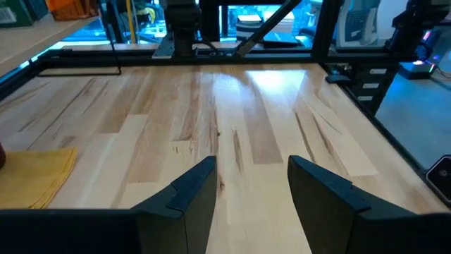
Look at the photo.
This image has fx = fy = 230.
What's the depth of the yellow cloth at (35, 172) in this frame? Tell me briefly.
It's roughly 30.9 cm from the lens.
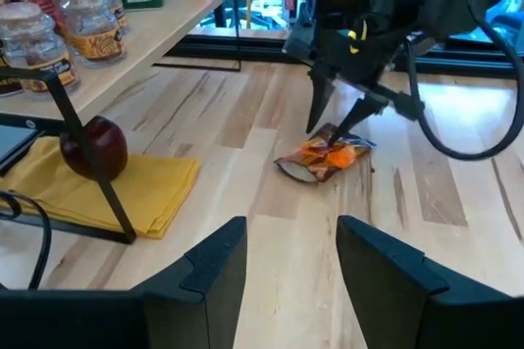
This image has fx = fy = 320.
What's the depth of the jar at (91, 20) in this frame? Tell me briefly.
It's roughly 26.2 cm from the lens.
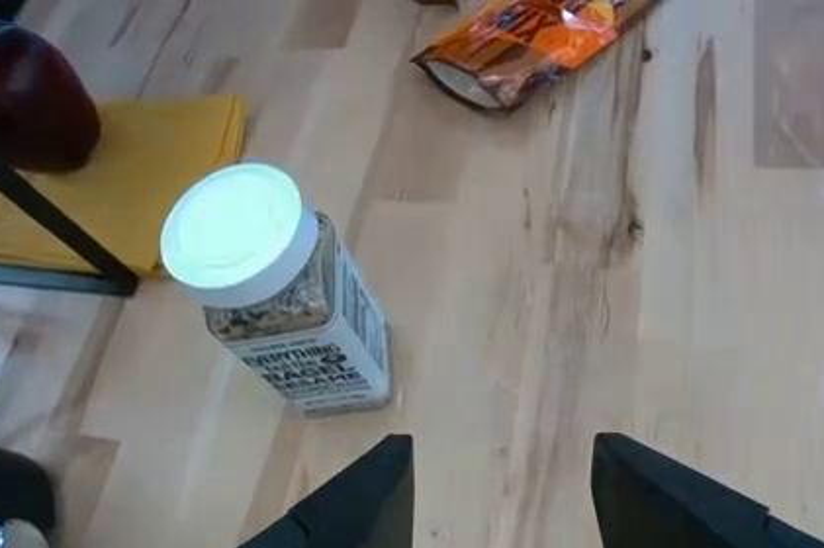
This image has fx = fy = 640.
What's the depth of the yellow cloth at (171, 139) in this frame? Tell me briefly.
It's roughly 35.8 cm from the lens.
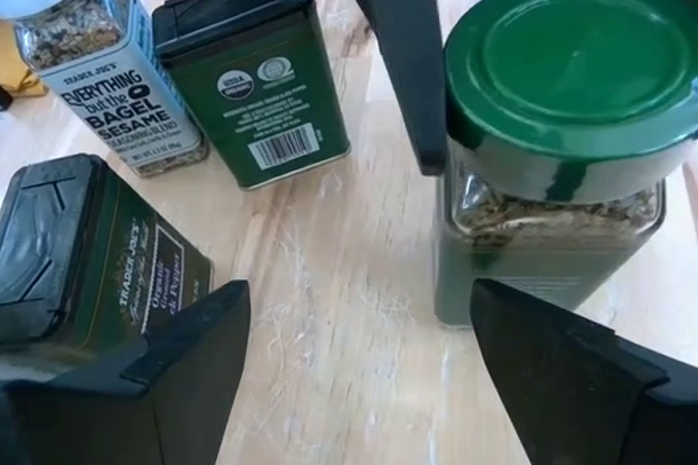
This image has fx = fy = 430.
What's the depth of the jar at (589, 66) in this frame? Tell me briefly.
It's roughly 7.2 cm from the lens.
